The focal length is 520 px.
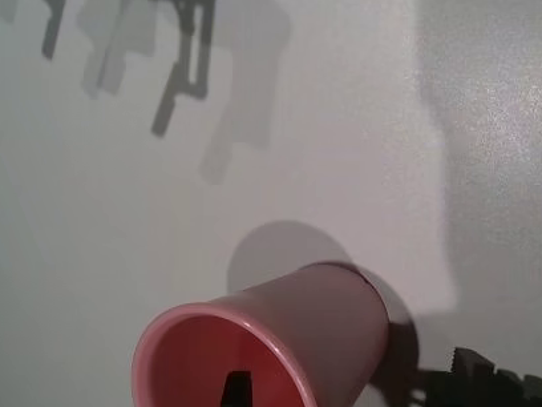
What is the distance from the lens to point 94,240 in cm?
29.3

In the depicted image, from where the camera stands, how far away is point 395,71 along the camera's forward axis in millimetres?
194

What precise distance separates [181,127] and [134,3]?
61 millimetres

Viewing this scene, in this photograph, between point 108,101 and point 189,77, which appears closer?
point 189,77

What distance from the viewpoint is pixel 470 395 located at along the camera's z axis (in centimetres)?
19.3

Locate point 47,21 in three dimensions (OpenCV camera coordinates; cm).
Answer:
(-11.5, -9.3, 28.7)

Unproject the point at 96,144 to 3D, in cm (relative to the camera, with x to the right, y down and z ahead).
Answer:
(-9.0, -3.0, 28.1)

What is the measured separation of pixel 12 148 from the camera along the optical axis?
0.32m

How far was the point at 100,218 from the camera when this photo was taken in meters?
0.29

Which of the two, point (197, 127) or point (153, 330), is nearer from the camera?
point (153, 330)

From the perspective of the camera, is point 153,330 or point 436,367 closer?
point 153,330

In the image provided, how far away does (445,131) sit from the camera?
0.19 m

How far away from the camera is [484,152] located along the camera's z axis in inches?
7.12

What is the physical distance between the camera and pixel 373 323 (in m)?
0.19

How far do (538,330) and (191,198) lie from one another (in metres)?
0.16

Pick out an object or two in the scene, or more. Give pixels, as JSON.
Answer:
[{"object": "cup", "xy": [258, 375]}]

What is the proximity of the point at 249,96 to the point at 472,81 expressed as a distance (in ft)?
0.30
